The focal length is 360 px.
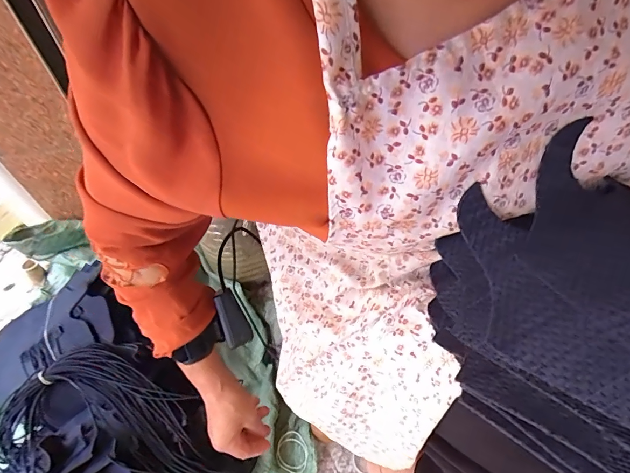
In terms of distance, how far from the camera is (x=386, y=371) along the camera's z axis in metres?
0.297

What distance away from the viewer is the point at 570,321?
0.174 meters

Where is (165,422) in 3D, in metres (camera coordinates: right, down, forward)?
(-0.202, 0.252, 0.492)

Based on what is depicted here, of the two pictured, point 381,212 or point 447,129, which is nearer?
point 447,129

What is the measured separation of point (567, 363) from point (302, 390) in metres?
0.296

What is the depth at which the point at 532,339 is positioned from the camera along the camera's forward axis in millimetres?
178

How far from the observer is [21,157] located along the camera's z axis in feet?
2.507

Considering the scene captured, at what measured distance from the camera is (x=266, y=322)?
723 millimetres

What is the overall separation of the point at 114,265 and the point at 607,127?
397 millimetres

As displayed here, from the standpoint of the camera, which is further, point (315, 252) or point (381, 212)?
point (315, 252)

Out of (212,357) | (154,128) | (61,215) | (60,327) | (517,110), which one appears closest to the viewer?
(517,110)

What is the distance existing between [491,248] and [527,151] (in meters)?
0.056

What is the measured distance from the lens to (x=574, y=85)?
169 millimetres

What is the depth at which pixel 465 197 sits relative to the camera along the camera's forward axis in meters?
0.202

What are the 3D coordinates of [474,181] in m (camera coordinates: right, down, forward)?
(0.088, -0.030, 0.202)

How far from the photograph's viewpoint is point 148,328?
40.0cm

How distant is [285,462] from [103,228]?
47.5cm

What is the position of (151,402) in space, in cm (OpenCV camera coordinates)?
(-22.4, 22.7, 49.9)

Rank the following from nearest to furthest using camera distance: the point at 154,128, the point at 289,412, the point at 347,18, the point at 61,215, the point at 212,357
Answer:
the point at 347,18
the point at 154,128
the point at 212,357
the point at 289,412
the point at 61,215

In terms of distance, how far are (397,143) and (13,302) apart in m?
1.061

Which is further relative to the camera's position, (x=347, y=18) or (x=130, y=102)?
(x=130, y=102)

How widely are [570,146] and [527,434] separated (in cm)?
15.8

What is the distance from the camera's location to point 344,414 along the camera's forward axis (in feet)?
1.123
